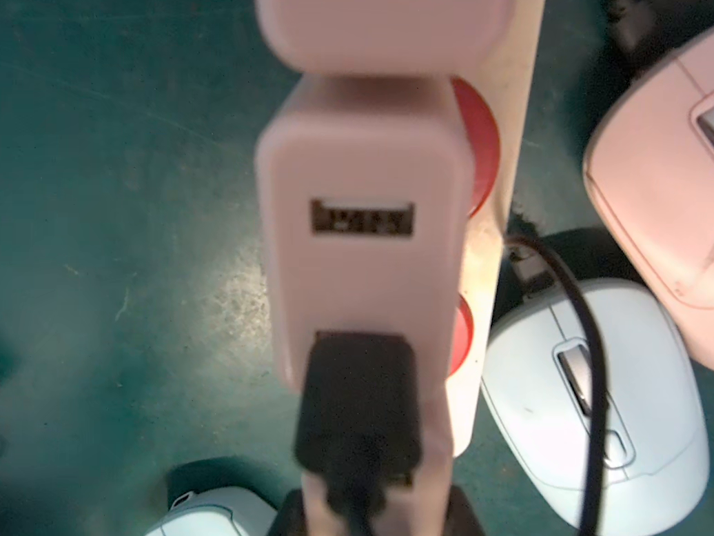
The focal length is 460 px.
Q1. How far sideways must you move the gripper to be aligned with the pale-blue mouse at (634, 442)?
A1. 2.9 inches right

Q2. How much more must the gripper move forward for its fingers to be level with the pale-blue mouse at (634, 442)?
A2. 1.5 inches

